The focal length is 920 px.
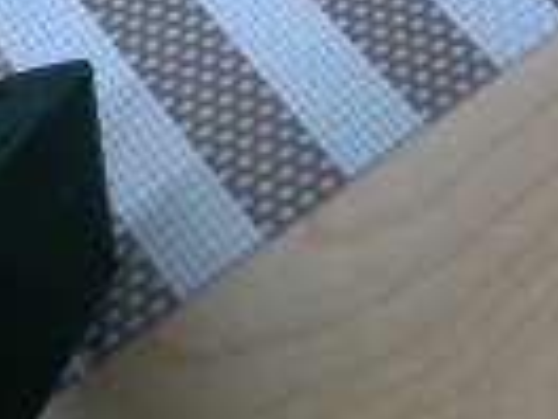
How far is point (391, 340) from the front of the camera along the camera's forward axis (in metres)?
0.10

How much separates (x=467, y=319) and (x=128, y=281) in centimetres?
3.7

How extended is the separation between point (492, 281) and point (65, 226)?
0.145 feet

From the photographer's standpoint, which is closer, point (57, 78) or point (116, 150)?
point (57, 78)

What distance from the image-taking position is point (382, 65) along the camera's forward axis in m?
0.11

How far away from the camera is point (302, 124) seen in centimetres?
10.7

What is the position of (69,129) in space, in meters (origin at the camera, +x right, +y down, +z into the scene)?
(-0.019, -0.007, 0.086)

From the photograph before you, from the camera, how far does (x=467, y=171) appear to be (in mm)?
103

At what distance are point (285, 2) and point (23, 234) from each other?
0.162ft

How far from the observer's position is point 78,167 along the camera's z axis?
0.09 metres

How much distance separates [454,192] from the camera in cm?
10.2

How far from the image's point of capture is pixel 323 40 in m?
0.11

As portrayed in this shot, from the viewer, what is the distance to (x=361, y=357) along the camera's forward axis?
9.7 centimetres

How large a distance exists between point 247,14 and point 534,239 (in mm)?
44

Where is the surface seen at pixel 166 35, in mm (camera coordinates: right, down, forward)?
(-13, -21, 113)

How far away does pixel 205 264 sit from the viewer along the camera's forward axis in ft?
0.34

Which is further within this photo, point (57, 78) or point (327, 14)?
point (327, 14)

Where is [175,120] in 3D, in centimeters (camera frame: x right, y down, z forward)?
(-1.2, -1.1, 10.9)

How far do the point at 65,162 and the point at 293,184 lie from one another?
0.03 m

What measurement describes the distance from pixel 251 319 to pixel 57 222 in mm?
25
